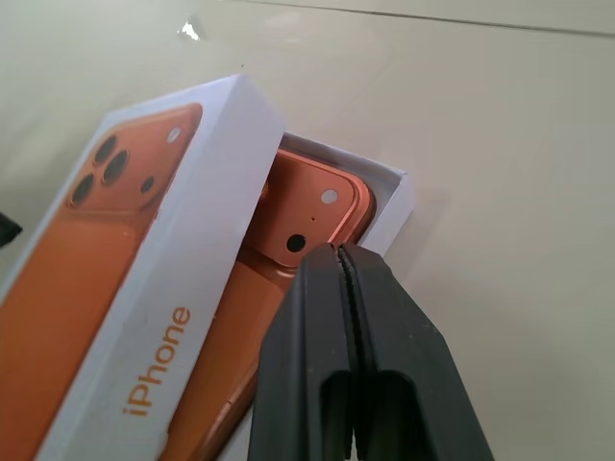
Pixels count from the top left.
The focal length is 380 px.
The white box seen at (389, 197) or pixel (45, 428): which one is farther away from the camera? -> the white box seen at (389, 197)
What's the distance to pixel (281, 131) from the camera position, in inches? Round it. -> 5 inches
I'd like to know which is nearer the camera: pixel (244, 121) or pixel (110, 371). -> pixel (110, 371)
